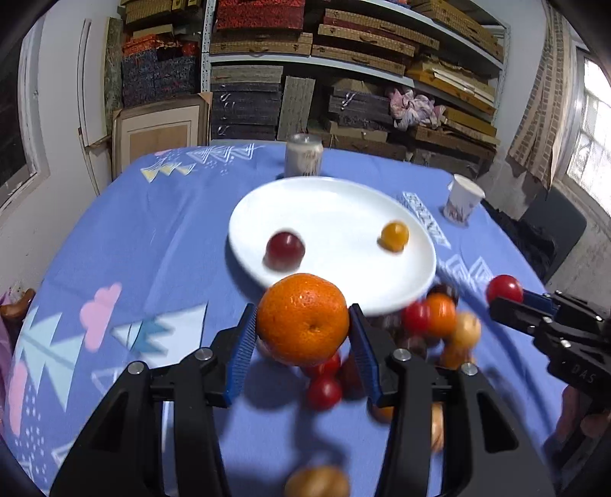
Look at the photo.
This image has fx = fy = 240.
Question: Can you tell me whether the tin can located at (303, 159) or the small yellow-orange fruit located at (395, 236) is smaller in real life?
Answer: The small yellow-orange fruit

Question: The dark red fruit located at (285, 249) doesn't move, so does the tin can located at (303, 159) have to travel farther from the camera or closer to the camera to get to it?
Answer: Closer

Question: To place the dark red fruit located at (285, 249) at the tin can located at (303, 159), would a person move it down or up in the picture?
Answer: Up

Question: Relative to the dark red fruit located at (285, 249), is the small yellow-orange fruit located at (395, 236) on the left or the right in the image?
Answer: Right

Question: The spot occupied by the dark red fruit located at (285, 249) is where the white oval plate located at (336, 202) needs to end up; what move in the camera's left/right, up/down and forward/back directions gets it there?
Answer: 7.1 cm to the left, then 7.5 cm down, then 13.3 cm back

Question: Determine if the paper cup located at (462, 202) sits right or left of the tin can located at (303, 159) in the picture.
Answer: Right

Question: Camera-relative depth: does the dark red fruit located at (285, 249) move closer or farther to get to the paper cup located at (462, 202)?
Answer: Farther

